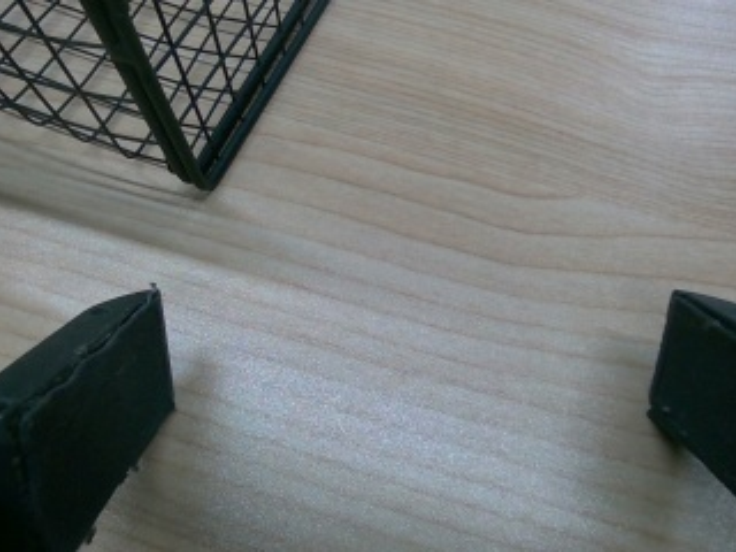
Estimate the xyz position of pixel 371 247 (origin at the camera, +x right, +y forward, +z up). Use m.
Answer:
(0.001, 0.112, 0.006)

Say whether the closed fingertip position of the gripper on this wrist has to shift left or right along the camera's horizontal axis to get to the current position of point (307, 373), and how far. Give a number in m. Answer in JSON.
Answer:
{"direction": "left", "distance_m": 0.021}

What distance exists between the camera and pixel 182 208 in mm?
117

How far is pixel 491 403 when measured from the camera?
96 mm

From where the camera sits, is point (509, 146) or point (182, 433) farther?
point (509, 146)

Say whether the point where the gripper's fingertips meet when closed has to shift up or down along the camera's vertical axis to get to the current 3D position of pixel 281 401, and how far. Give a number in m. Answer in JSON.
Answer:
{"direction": "down", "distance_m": 0.018}

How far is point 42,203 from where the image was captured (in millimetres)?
118

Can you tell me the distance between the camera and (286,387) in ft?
0.322

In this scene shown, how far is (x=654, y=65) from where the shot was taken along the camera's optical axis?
13.7 cm

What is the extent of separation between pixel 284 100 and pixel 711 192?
0.108m

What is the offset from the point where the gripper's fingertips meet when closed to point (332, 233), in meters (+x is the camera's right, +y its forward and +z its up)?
(-0.017, 0.001, 0.016)

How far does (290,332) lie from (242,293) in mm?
14

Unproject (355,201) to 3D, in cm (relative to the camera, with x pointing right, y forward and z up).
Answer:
(-0.3, 11.7, 1.8)

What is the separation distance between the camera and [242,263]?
11.0cm

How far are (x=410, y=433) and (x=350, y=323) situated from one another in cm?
2.5

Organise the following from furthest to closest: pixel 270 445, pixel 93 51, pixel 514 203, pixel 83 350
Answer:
pixel 93 51 → pixel 514 203 → pixel 270 445 → pixel 83 350

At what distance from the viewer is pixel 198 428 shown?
0.311 feet

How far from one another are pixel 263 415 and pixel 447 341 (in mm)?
39

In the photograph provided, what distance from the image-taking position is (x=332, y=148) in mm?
125

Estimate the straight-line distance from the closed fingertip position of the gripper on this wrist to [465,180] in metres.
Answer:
0.034

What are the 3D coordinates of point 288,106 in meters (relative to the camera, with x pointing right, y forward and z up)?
(-0.021, 0.131, 0.044)

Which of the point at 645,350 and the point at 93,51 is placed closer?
the point at 645,350

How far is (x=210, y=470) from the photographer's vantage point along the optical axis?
91 mm

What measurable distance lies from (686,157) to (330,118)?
89 mm

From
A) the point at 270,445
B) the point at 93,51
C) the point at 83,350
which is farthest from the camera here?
the point at 93,51

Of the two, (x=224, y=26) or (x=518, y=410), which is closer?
(x=518, y=410)

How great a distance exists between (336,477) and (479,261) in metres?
0.054
